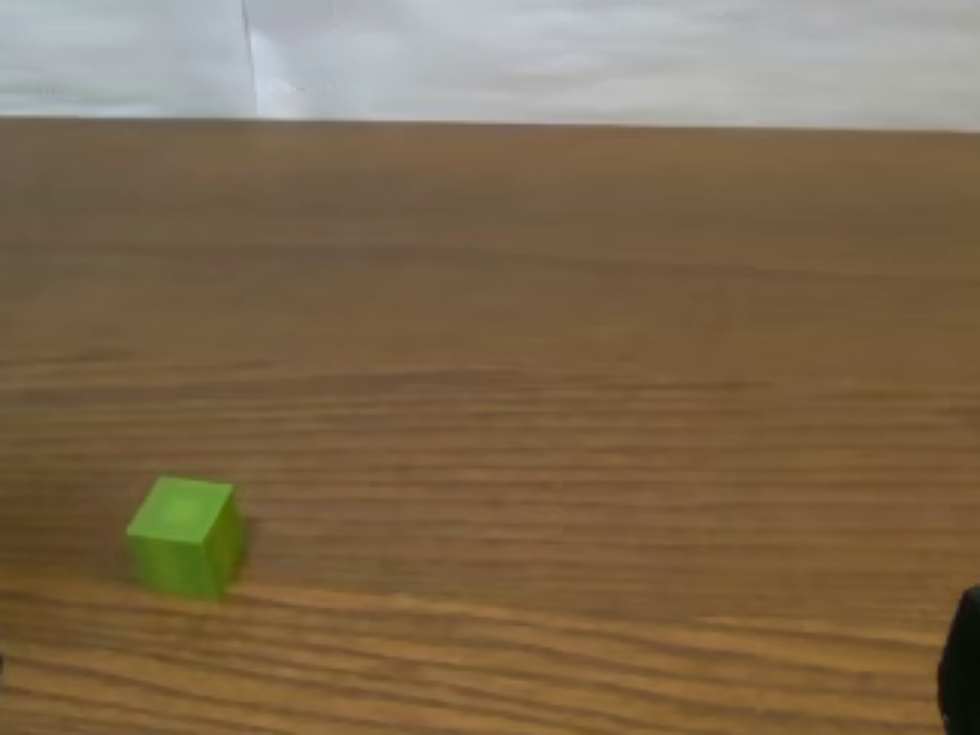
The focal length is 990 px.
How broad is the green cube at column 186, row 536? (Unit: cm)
3.7cm
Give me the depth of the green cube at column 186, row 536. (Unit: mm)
313mm
